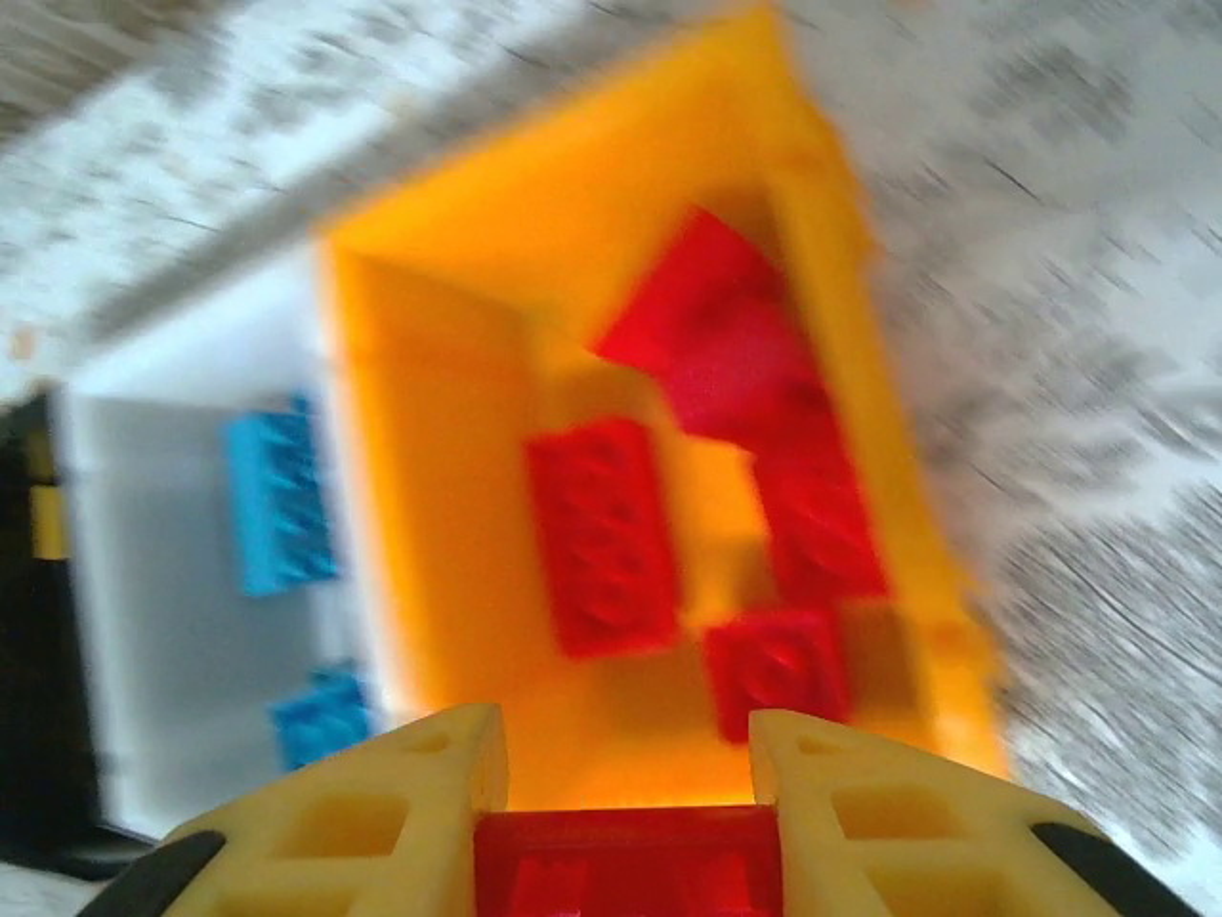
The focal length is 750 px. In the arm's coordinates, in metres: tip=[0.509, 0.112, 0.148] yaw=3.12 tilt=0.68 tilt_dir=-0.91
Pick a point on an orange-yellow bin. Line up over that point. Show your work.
Orange-yellow bin: pixel (482, 276)
Going straight down, the gripper lands at: (626, 742)
Offset right in the image ≈ -0.081 m
Offset up in the image ≈ 0.094 m
Image right, in the arm's axes = (cos(yaw), sin(yaw)) = (cos(3.12), sin(3.12)) = (-1.000, 0.022)
Image up, in the arm's axes = (-sin(yaw), cos(yaw)) = (-0.022, -1.000)
Move = offset right × image right + offset up × image up = -0.081 × (-1.000, 0.022) + 0.094 × (-0.022, -1.000) = (0.079, -0.096) m
Goal = tip + move = (0.509, 0.112) + (0.079, -0.096) = (0.588, 0.016) m
Distance to move = √(0.079² + (-0.096)²) = 0.124 m
Lined up before the move (within 0.02 m)? 0.124 ≥ 0.02, so no
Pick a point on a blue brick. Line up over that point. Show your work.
Blue brick: pixel (287, 553)
Going straight down, the gripper lands at: (626, 742)
Offset right in the image ≈ -0.173 m
Offset up in the image ≈ 0.016 m
Image right, in the arm's axes = (cos(yaw), sin(yaw)) = (cos(3.12), sin(3.12)) = (-1.000, 0.022)
Image up, in the arm's axes = (-sin(yaw), cos(yaw)) = (-0.022, -1.000)
Move = offset right × image right + offset up × image up = -0.173 × (-1.000, 0.022) + 0.016 × (-0.022, -1.000) = (0.173, -0.020) m
Goal = tip + move = (0.509, 0.112) + (0.173, -0.020) = (0.682, 0.092) m
Distance to move = √(0.173² + (-0.020)²) = 0.174 m
Lined up before the move (within 0.02 m)? 0.174 ≥ 0.02, so no
